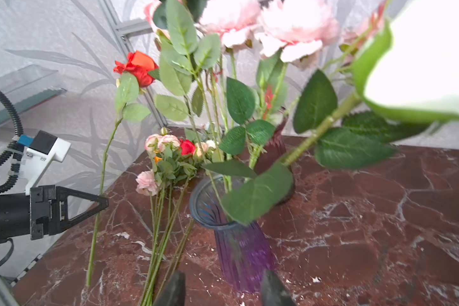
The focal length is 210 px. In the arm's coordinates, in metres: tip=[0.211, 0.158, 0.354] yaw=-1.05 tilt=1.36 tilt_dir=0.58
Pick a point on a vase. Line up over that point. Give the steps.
Vase: at (255, 258)
Going straight down, the gripper lands: below the image
Offset right in the image ≈ -0.010 m
Offset up in the image ≈ 0.135 m
Image right, in the arm's axes = (cos(yaw), sin(yaw)) = (cos(-1.05), sin(-1.05)) = (0.498, -0.867)
Image up, in the arm's axes = (-sin(yaw), cos(yaw)) = (0.867, 0.498)
Move = offset right * image right + offset up * image up = -0.010 * (0.498, -0.867) + 0.135 * (0.867, 0.498) = (0.112, 0.076) m
Target = tip + move = (0.211, 0.158) + (0.112, 0.076) = (0.323, 0.234) m
Length of the move = sqrt(0.112^2 + 0.076^2) = 0.135 m
Lined up to begin with (within 0.02 m)? 0.135 >= 0.02, so no
